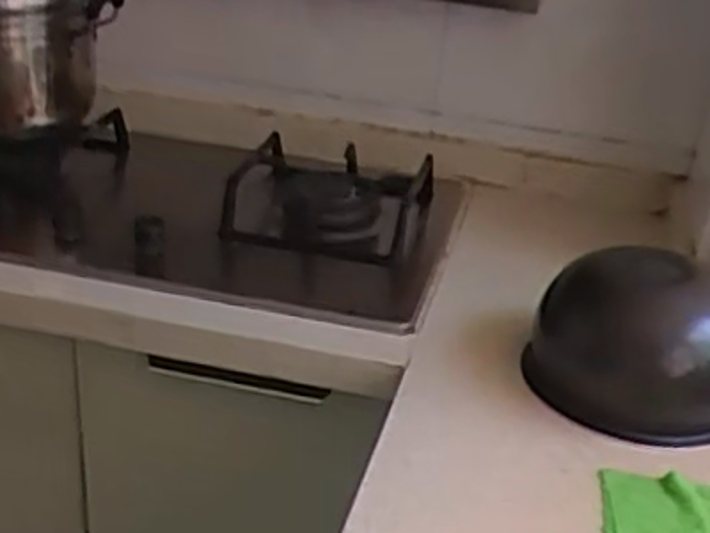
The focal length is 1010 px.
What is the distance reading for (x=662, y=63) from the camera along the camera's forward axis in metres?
1.350

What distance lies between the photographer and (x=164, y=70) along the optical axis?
1466 millimetres

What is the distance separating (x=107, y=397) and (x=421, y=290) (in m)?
0.393

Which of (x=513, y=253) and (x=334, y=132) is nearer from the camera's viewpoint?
(x=513, y=253)

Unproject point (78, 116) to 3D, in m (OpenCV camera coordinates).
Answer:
(-0.362, -0.196, 1.327)

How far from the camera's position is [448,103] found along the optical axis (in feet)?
4.617

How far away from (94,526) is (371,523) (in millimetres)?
629

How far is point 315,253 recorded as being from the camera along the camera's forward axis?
119.4 cm

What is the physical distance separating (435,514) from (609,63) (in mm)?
744

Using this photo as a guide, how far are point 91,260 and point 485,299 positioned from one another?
46.9 cm

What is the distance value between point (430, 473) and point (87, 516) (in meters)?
0.612

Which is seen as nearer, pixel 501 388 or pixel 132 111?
pixel 501 388

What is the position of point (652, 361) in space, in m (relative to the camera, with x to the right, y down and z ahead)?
(0.271, 0.087, 0.918)

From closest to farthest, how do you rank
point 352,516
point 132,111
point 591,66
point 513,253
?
point 352,516 → point 513,253 → point 591,66 → point 132,111

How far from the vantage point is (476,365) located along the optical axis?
1038mm

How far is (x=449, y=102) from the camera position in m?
1.406

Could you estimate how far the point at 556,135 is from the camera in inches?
55.87

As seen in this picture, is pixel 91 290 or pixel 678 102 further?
pixel 678 102

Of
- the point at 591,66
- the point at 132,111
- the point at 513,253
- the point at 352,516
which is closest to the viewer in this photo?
the point at 352,516

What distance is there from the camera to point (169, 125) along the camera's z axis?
153.8cm

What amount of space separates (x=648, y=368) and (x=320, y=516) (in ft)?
1.413

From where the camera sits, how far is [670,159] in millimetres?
1404

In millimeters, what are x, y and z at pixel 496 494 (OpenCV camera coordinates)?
(121, 195, 853)
